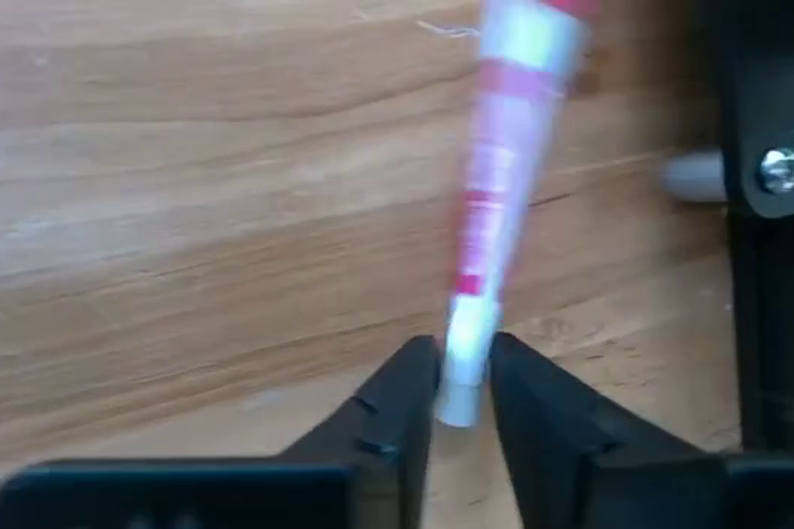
Is the gap between the fingertips and the pink highlighter smaller than 0.037 metres?
A) No
B) Yes
A
